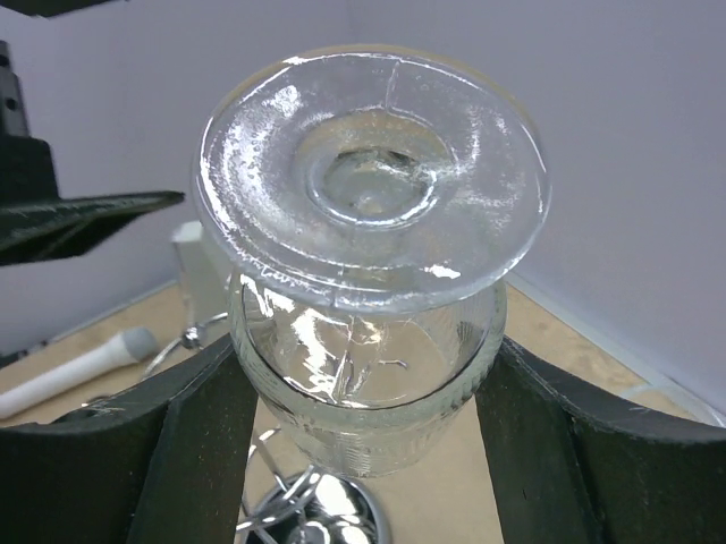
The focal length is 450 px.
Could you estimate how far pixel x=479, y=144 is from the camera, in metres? 0.083
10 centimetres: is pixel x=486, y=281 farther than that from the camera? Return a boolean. false
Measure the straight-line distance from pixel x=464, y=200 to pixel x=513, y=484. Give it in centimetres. 6.8
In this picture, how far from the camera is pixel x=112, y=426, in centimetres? 6.7
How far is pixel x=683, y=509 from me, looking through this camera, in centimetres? 4.9
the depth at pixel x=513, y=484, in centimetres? 10.2
